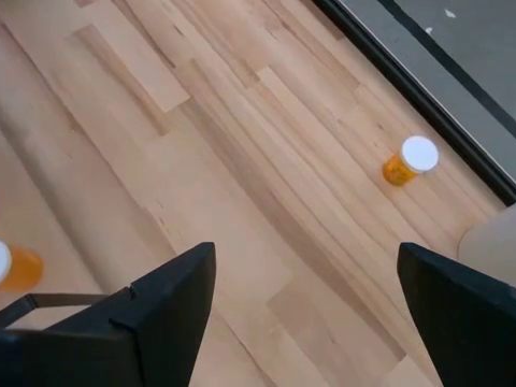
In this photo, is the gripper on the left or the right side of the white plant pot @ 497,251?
Left
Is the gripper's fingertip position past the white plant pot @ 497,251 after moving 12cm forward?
Nope
